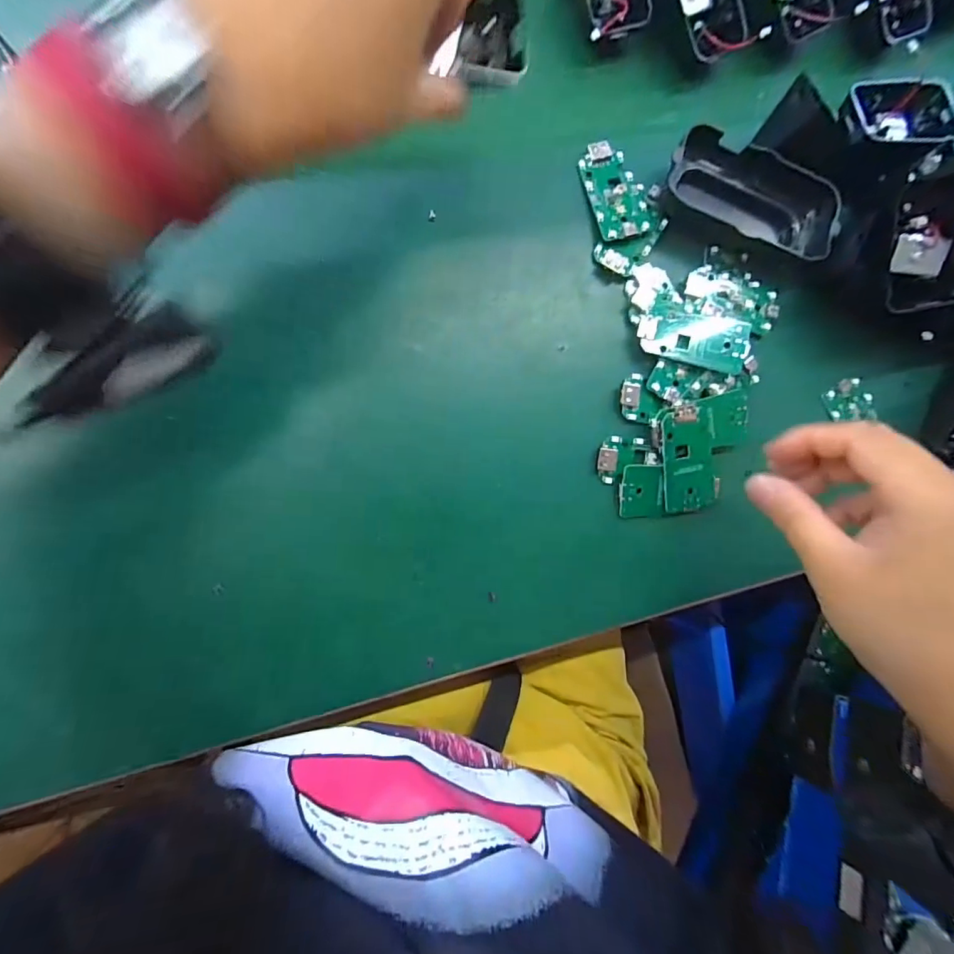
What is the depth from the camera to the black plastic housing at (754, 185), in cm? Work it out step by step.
Edges: (675, 152), (835, 234)
True span parallel to the image plane ≈ 11.4 cm
Span in pixels = √((835 - 675)² + (234 - 152)²) = 180 px
Focal length ≈ 470 px
Depth = focal length × true span / span in pixels = 470 × 11.4 / 180 = 29.8 cm
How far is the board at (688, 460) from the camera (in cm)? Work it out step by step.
Edges: (686, 403), (691, 513)
True span parallel to the image plane ≈ 6.6 cm
Span in pixels = √((691 - 686)² + (513 - 403)²) = 110 px
Depth = focal length × true span / span in pixels = 470 × 6.6 / 110 = 28.2 cm
